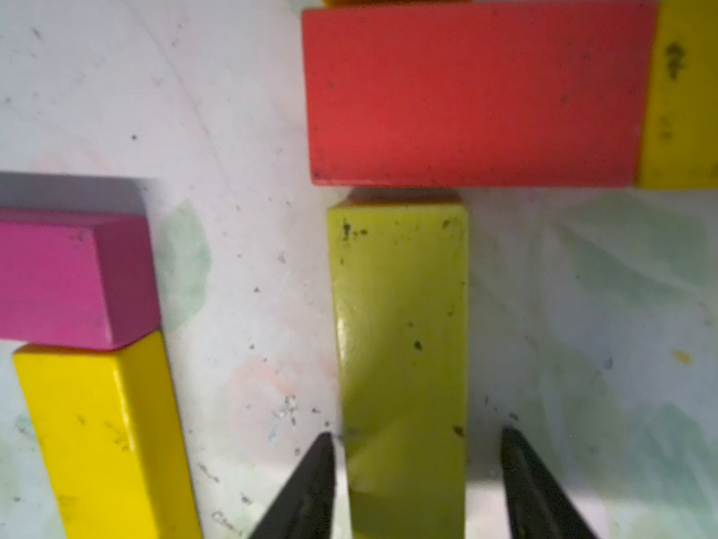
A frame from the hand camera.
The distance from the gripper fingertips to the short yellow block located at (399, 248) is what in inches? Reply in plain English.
Something like 2 in.
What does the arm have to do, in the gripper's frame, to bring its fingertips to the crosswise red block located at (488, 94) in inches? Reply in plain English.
You'd move 1 in right, 3 in up and 0 in forward.
